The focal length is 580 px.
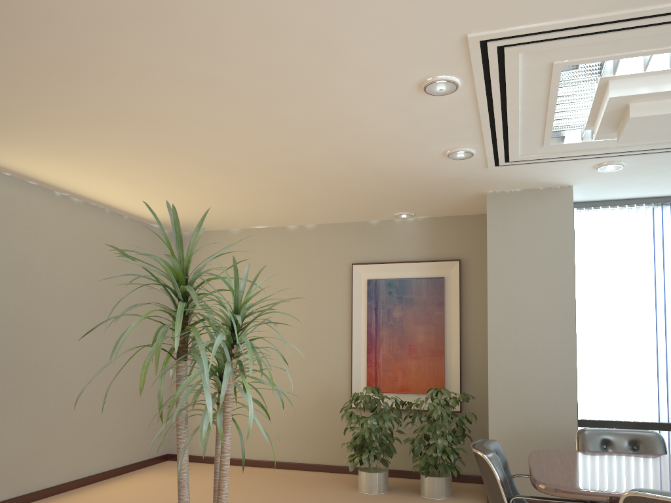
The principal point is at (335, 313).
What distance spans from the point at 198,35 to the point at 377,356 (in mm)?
4519

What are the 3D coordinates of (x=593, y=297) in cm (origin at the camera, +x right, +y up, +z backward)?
(271, 17, -606)

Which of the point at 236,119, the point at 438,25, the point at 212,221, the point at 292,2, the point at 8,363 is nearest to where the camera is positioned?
the point at 292,2

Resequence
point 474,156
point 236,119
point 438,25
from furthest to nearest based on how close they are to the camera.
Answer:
point 474,156
point 236,119
point 438,25

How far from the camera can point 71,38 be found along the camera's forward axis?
9.70 feet

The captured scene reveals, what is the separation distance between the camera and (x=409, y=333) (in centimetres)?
674

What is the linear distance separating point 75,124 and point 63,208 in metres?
2.10

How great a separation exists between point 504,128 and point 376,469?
3.68 m

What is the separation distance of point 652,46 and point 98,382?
5.87m

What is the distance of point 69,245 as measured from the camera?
237 inches

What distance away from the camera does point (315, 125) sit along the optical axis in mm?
4066

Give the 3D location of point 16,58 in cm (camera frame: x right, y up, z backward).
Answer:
(-175, 140, -317)

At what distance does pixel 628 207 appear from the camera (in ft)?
19.7

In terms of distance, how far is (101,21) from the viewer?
2.80 metres

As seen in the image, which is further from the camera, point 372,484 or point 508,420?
point 372,484

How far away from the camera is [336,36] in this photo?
115 inches

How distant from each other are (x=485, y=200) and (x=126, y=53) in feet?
13.0

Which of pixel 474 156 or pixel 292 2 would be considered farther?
pixel 474 156

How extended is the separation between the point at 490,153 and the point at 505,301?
159cm

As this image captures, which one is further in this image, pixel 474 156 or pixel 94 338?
pixel 94 338

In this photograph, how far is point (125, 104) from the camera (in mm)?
3748

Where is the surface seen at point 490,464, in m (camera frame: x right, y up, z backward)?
(0.93, -0.91, -3.46)

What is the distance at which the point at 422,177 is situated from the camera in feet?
17.2
